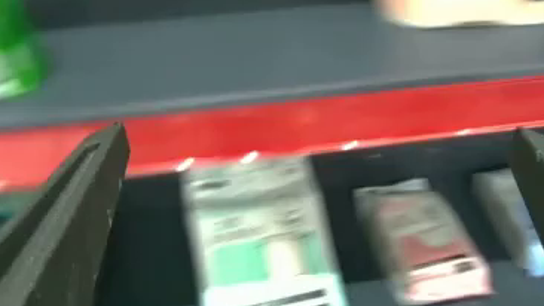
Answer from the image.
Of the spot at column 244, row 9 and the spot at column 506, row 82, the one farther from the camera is the spot at column 244, row 9.
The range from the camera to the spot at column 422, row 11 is 41 cm.
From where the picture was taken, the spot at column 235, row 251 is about 65 cm away.
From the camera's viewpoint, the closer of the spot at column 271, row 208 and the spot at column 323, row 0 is the spot at column 323, row 0.
